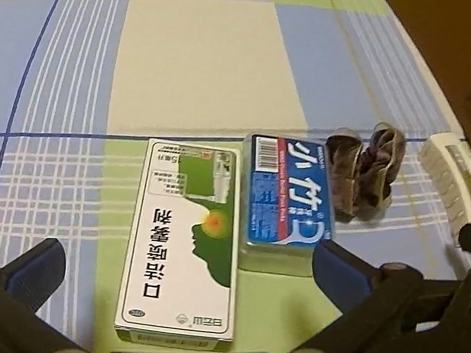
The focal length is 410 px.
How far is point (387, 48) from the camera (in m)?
0.372
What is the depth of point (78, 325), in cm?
19.6
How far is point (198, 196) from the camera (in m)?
0.218
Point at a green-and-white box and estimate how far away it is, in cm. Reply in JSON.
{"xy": [177, 289], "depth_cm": 18.4}
